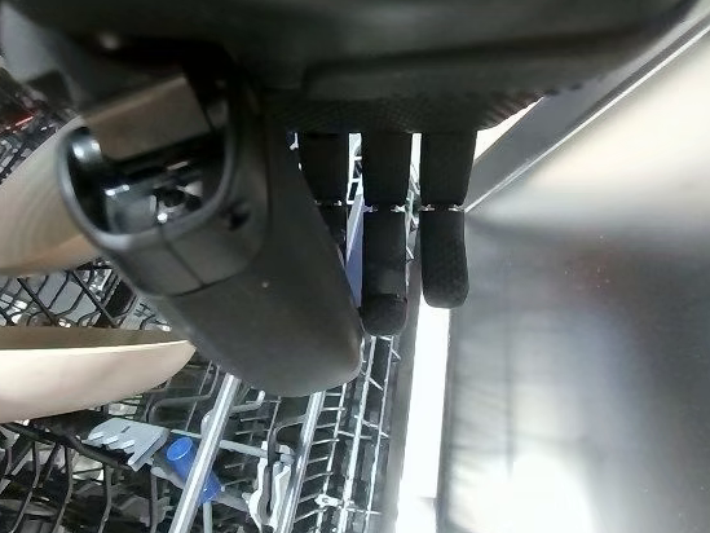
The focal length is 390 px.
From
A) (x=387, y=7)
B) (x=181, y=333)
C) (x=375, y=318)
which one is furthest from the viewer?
(x=375, y=318)

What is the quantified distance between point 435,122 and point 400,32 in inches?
1.43

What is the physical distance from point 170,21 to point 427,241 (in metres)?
0.108

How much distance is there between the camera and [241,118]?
0.167 feet

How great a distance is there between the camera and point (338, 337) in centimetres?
8.6

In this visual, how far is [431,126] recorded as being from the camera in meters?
0.085

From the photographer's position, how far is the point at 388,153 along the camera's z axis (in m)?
0.126

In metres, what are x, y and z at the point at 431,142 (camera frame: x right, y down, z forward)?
(0.023, -0.037, 0.122)

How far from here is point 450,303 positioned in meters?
0.138

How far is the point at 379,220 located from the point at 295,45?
0.097 m

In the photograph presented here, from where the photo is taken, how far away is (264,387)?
3.47 inches

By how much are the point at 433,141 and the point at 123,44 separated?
9.2 centimetres

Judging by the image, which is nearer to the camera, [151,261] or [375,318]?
[151,261]

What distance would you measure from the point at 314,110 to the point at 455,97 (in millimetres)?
24

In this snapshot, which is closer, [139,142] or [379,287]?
[139,142]

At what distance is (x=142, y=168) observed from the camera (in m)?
0.053

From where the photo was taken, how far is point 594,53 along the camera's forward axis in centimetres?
5.4

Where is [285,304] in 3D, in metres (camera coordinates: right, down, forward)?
(-0.012, 0.007, 0.067)

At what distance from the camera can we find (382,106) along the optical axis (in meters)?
0.077

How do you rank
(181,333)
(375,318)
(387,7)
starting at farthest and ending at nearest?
(375,318) > (181,333) > (387,7)

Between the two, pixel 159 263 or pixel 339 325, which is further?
pixel 339 325

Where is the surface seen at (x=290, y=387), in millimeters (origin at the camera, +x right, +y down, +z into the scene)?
(-15, 29, 91)

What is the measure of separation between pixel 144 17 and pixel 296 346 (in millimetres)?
56
